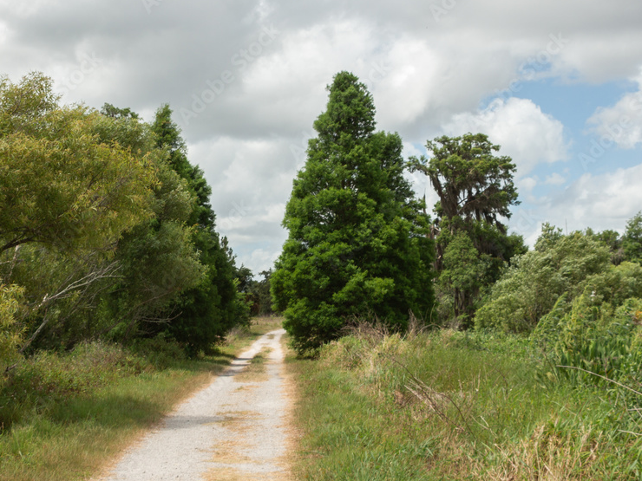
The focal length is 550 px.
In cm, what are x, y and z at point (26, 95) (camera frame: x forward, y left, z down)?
(1018, 572, -281)

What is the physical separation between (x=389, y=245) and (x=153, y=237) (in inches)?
362

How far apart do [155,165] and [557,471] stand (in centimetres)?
1792

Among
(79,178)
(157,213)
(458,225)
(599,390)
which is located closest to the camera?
(599,390)

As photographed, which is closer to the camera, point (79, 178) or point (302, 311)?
point (79, 178)

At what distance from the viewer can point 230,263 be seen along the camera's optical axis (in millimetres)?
32565

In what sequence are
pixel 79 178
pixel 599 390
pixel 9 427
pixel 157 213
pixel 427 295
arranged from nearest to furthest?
pixel 599 390 → pixel 9 427 → pixel 79 178 → pixel 157 213 → pixel 427 295

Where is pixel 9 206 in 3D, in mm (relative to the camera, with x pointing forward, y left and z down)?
(8969, 5340, -579)

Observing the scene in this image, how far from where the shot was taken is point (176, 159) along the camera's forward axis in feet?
87.2

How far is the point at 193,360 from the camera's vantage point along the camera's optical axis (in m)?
23.9

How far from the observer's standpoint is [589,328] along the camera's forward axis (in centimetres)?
753

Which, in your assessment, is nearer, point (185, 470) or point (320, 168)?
point (185, 470)

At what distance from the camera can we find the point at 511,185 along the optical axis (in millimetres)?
40977

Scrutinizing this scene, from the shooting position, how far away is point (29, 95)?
1022 cm

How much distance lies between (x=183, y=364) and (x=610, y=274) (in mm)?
25414

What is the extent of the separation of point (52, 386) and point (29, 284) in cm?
214

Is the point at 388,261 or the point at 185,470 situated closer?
the point at 185,470

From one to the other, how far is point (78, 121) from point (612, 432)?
9.87 metres

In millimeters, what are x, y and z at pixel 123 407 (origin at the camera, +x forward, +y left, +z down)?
(10703, 3961, 3358)

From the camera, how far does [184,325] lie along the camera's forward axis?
24566mm

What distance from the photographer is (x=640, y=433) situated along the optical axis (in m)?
4.94

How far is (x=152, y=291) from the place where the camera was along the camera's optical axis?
20.0 m

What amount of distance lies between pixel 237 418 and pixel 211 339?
1560cm
